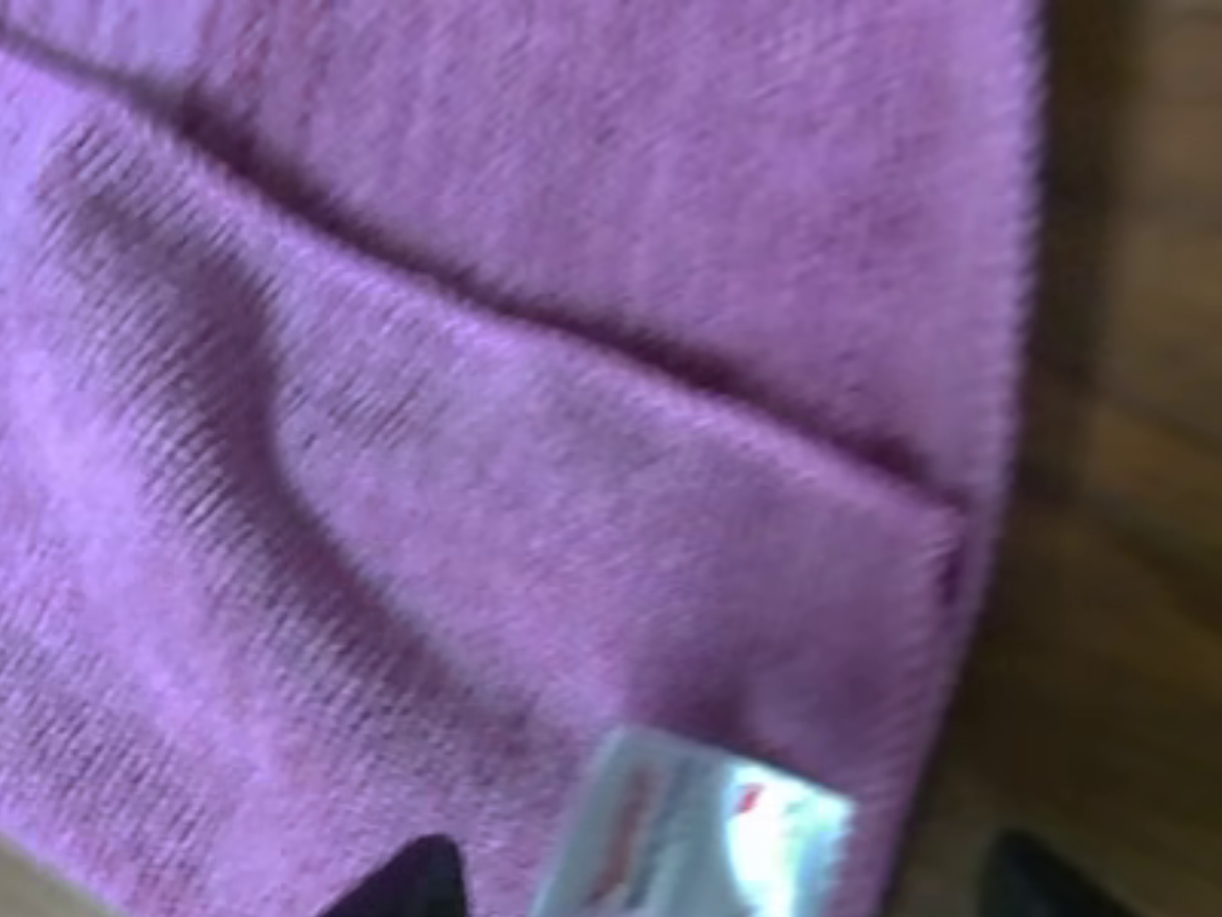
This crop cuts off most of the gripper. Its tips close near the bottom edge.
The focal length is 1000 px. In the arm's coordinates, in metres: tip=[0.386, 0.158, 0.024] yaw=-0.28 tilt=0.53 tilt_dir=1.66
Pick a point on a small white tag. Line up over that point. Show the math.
Small white tag: pixel (704, 835)
Spot straight below the gripper: (746, 858)
Gap right in the image ~ -0.006 m
Gap up in the image ~ 0.002 m
Image right, in the arm's axes = (cos(yaw), sin(yaw)) = (cos(-0.28), sin(-0.28)) = (0.961, -0.276)
Image up, in the arm's axes = (-sin(yaw), cos(yaw)) = (0.276, 0.961)
Move = gap right * image right + gap up * image up = -0.006 * (0.961, -0.276) + 0.002 * (0.276, 0.961) = (-0.005, 0.004) m
Target = tip + move = (0.386, 0.158) + (-0.005, 0.004) = (0.381, 0.162) m
Distance to move = sqrt((-0.005)**2 + 0.004**2) = 0.006 m
Lined up to begin with (within 0.02 m)? 0.006 < 0.02, so yes
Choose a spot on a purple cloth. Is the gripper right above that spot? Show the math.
Purple cloth: pixel (377, 362)
Spot straight below the gripper: (746, 858)
Gap right in the image ~ -0.051 m
Gap up in the image ~ 0.061 m
Image right, in the arm's axes = (cos(yaw), sin(yaw)) = (cos(-0.28), sin(-0.28)) = (0.961, -0.276)
Image up, in the arm's axes = (-sin(yaw), cos(yaw)) = (0.276, 0.961)
Move = gap right * image right + gap up * image up = -0.051 * (0.961, -0.276) + 0.061 * (0.276, 0.961) = (-0.032, 0.073) m
Target = tip + move = (0.386, 0.158) + (-0.032, 0.073) = (0.354, 0.231) m
Distance to move = sqrt((-0.032)**2 + 0.073**2) = 0.080 m
Lined up (within 0.02 m)? 0.080 >= 0.02, so no
